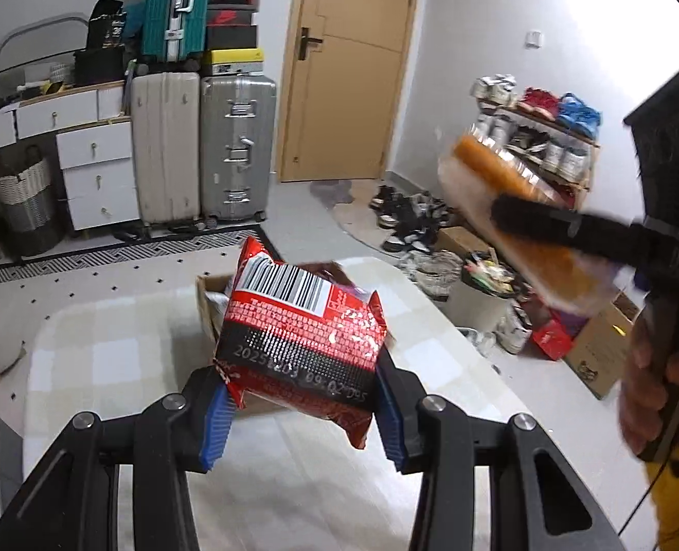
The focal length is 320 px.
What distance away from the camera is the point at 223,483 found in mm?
311

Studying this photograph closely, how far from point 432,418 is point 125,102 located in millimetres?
1815

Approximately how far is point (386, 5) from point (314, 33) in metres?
0.79

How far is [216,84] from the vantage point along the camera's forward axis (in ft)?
4.38

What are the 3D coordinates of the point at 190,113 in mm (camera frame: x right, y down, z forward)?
(-779, -870, 1396)

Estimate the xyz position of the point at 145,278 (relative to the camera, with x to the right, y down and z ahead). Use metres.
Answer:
(-0.932, 0.024, 1.325)

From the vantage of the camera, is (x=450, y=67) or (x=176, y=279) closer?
(x=176, y=279)

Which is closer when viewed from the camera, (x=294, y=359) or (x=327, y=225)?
(x=294, y=359)

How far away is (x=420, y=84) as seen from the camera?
2573mm

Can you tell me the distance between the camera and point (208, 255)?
1571 mm

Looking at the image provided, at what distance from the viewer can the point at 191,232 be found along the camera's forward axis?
67.42 inches

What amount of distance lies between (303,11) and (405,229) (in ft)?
6.01

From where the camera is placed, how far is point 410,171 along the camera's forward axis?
298.8 centimetres

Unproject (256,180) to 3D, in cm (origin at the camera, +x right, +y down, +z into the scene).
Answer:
(-49.1, -57.5, 180.1)

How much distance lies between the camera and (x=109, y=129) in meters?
1.20

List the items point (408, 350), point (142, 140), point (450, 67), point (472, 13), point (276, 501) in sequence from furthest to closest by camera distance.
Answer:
1. point (450, 67)
2. point (472, 13)
3. point (142, 140)
4. point (408, 350)
5. point (276, 501)

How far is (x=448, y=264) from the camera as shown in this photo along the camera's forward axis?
69.63 inches

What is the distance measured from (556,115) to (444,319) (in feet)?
5.22

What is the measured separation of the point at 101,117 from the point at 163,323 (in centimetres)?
143.2

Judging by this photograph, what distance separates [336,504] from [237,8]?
2.13 m

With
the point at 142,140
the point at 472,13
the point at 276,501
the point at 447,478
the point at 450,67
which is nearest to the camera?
the point at 447,478

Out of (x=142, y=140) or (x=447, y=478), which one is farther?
(x=142, y=140)

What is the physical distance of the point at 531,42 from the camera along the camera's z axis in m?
1.47
